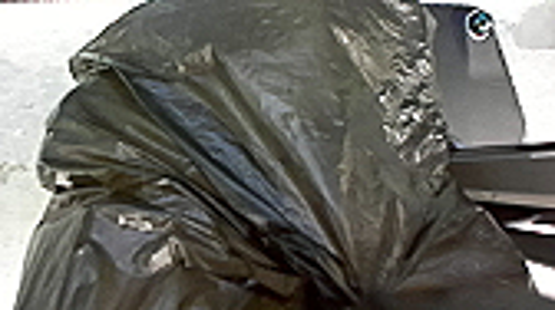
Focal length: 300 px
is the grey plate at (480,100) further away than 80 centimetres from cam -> No
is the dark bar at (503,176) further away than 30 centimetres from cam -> No
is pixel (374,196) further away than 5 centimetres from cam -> Yes
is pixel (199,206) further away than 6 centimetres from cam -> Yes
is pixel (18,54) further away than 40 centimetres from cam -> Yes
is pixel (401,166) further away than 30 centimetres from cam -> No
